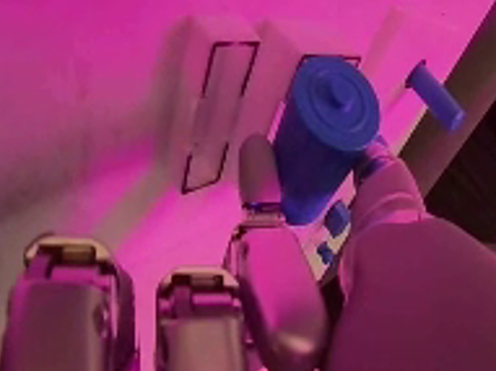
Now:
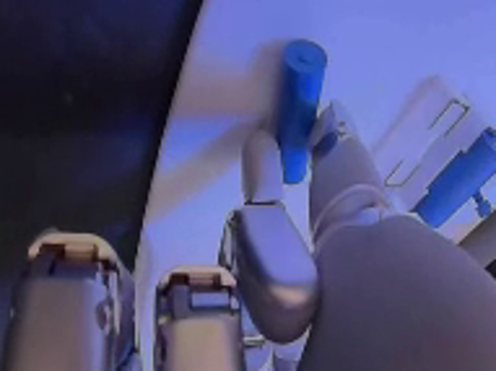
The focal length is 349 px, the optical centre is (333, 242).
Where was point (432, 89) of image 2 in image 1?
[190, 42]
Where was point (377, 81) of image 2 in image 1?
[83, 82]
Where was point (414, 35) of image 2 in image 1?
out of view
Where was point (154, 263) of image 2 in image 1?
out of view
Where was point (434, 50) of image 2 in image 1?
out of view
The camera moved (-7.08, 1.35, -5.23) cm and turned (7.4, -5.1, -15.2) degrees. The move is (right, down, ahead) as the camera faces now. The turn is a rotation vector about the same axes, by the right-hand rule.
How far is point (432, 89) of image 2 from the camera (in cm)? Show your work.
In image 1: (190, 42)
Lens distortion: too large to triangulate
Depth by eye ≈ 16.0 cm
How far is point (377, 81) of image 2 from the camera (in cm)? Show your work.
In image 1: (83, 82)
Lens distortion: too large to triangulate
Depth by eye ≈ 14.2 cm
